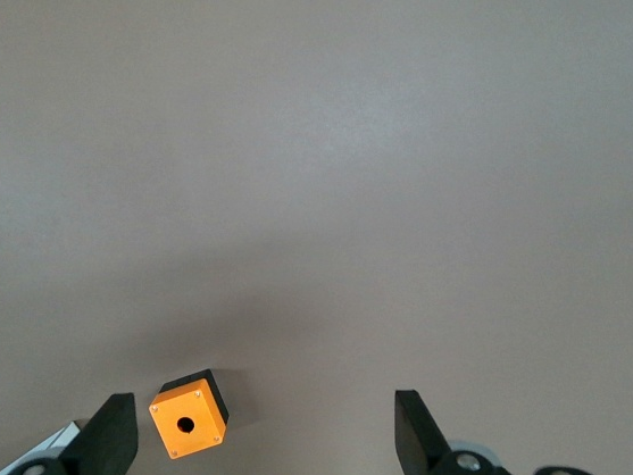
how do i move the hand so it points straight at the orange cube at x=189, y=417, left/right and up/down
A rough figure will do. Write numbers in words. left one hundred twenty millimetres and down two hundred twelve millimetres
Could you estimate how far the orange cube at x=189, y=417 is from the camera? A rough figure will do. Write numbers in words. five hundred fifty-five millimetres
